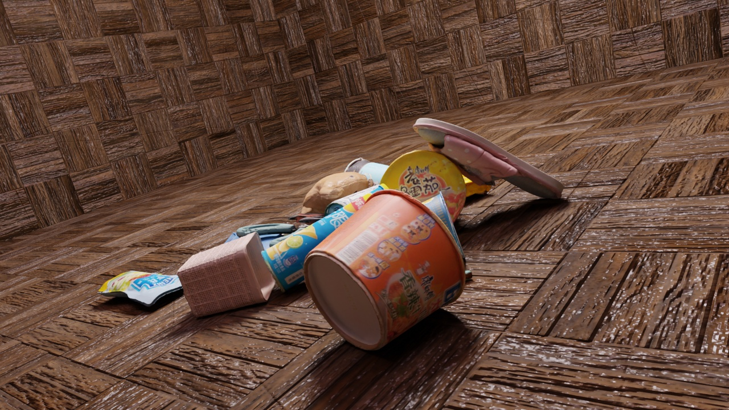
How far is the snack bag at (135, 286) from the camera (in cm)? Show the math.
Edge pixels: (104, 282), (178, 290)
Real span ~ 13.3 cm
Apparent span = sqrt((178 - 104)**2 + (290 - 282)**2) = 74 px
Focal length ~ 520 px
Depth = focal length * real span / apparent span = 520 * 13.3 / 74 = 93.5 cm
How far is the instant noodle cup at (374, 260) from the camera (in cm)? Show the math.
Edge pixels: (329, 323), (441, 220)
Real span ~ 16.3 cm
Apparent span = sqrt((441 - 329)**2 + (323 - 220)**2) = 152 px
Depth = focal length * real span / apparent span = 520 * 16.3 / 152 = 55.8 cm
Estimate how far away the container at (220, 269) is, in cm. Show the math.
Edge pixels: (183, 294), (267, 265)
Real span ~ 13.1 cm
Apparent span = sqrt((267 - 183)**2 + (294 - 265)**2) = 89 px
Depth = focal length * real span / apparent span = 520 * 13.1 / 89 = 76.5 cm
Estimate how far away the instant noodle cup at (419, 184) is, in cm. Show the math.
Edge pixels: (390, 163), (465, 199)
Real span ~ 14.0 cm
Apparent span = sqrt((465 - 390)**2 + (199 - 163)**2) = 83 px
Depth = focal length * real span / apparent span = 520 * 14.0 / 83 = 87.7 cm
